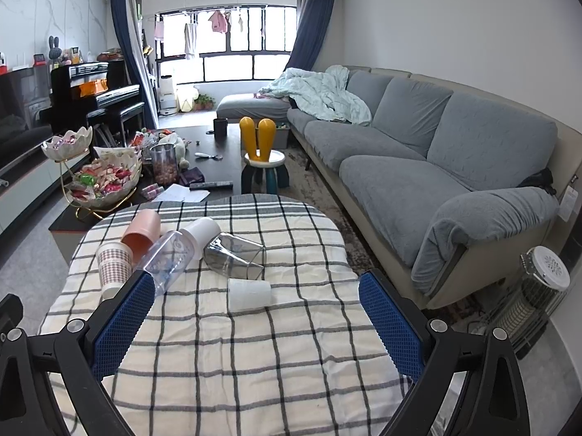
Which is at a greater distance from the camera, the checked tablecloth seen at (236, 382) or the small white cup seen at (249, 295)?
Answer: The small white cup.
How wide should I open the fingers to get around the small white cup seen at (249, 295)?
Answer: ~0.066 m.
